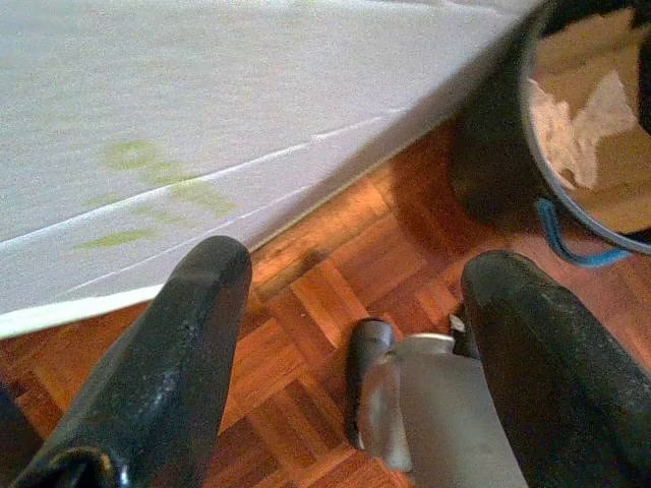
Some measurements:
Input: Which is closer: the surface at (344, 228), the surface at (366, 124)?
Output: The surface at (366, 124), I think.
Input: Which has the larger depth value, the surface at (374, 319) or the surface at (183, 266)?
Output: The farther one is the surface at (374, 319).
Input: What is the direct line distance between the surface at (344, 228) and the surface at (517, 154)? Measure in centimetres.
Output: My estimate is 31.4 cm.
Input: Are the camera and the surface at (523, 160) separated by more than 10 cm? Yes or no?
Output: yes
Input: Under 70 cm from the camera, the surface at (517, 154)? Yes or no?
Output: yes
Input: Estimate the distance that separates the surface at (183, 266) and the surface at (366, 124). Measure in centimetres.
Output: Looks like 27.3 cm.
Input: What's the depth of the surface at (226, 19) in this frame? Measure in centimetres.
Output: Roughly 12.7 cm from the viewpoint.
